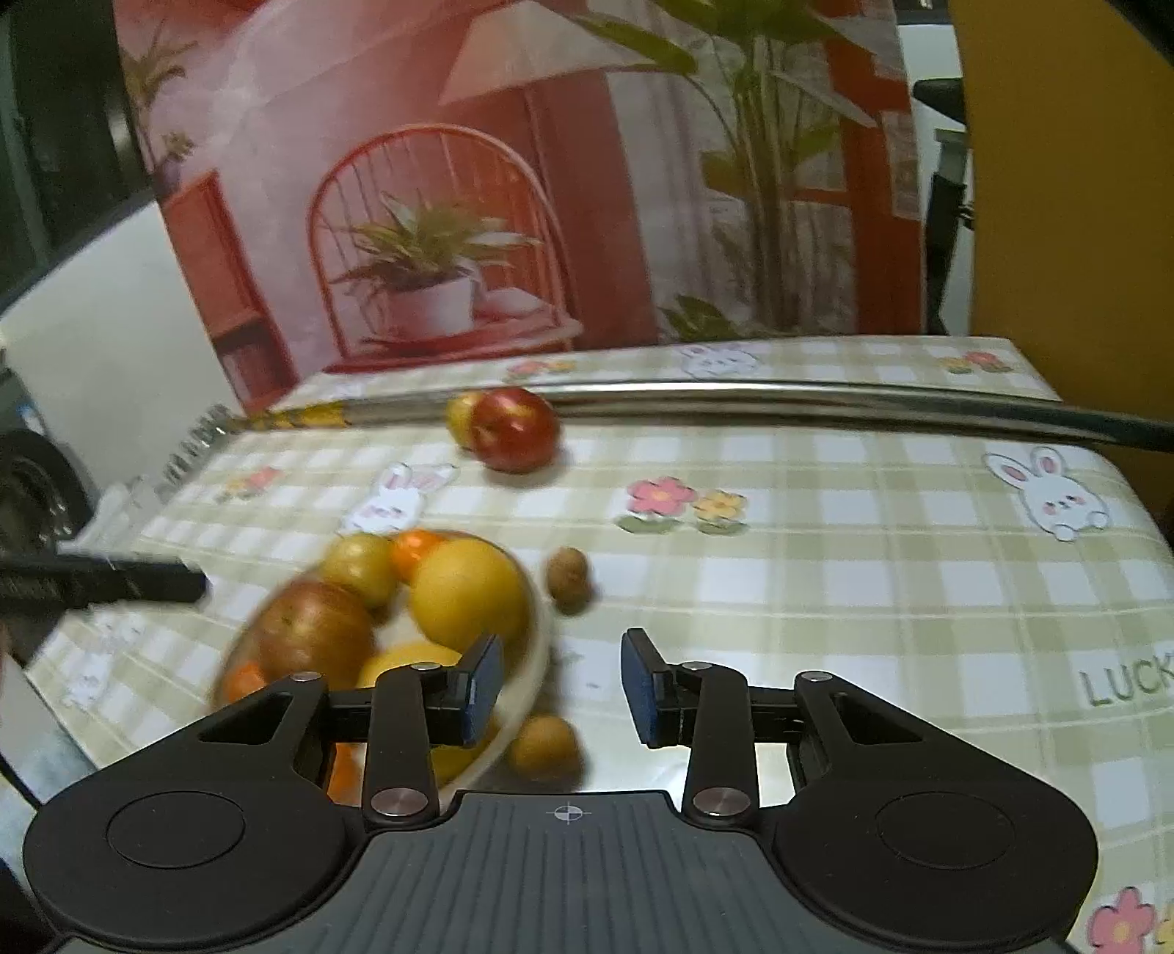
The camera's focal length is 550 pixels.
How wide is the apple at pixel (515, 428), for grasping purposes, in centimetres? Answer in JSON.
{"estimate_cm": 6.8}
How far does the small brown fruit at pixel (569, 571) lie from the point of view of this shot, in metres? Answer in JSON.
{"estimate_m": 0.293}
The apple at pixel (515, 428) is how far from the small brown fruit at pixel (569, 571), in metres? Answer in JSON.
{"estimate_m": 0.135}
